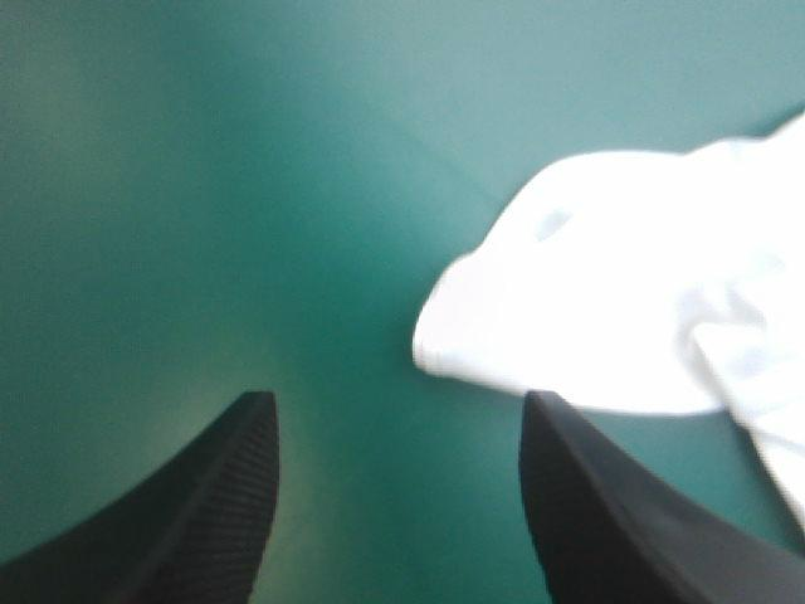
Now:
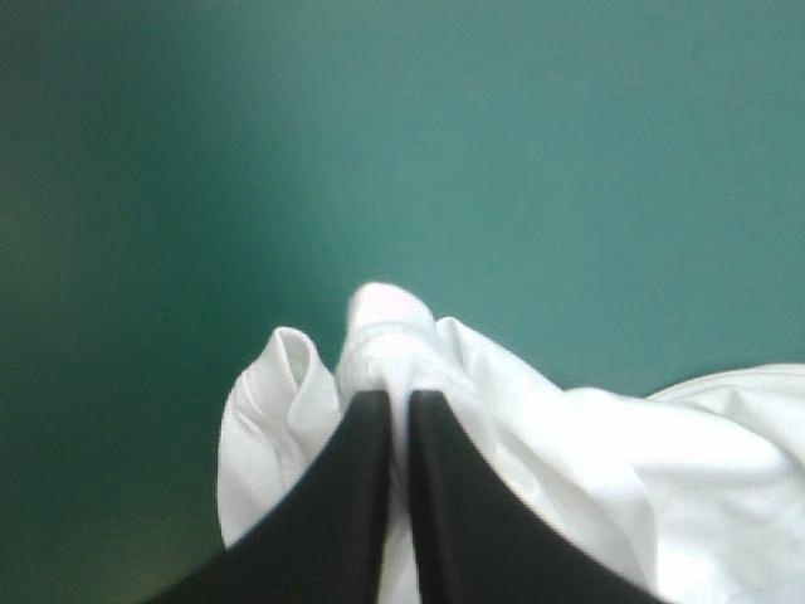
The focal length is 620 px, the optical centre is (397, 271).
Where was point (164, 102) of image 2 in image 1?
out of view
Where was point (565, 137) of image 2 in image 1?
out of view
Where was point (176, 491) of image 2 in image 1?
[236, 201]
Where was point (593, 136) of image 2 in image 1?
out of view
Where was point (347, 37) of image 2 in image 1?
out of view
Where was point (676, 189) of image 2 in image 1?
out of view
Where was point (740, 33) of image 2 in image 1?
out of view
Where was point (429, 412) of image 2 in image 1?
on the gripper
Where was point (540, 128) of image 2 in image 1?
out of view
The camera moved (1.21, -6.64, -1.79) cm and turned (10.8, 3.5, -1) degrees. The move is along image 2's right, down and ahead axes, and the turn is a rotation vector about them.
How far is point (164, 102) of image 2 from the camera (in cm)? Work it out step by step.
In image 1: out of view, so can't triangulate
Depth by eye ~ 25.6 cm
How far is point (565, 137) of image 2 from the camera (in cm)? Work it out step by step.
In image 1: out of view, so can't triangulate
Depth by eye ~ 25.6 cm
